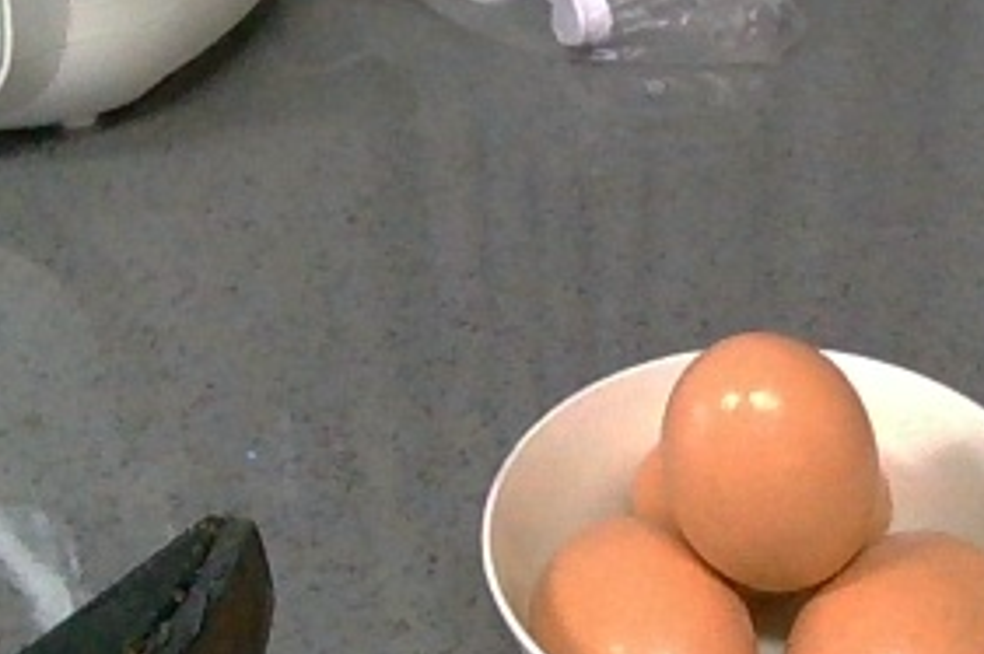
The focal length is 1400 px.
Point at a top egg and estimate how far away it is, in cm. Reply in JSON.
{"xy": [768, 431], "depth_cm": 26.1}
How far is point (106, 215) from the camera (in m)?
0.49
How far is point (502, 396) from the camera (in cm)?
39.9
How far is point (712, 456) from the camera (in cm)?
26.3
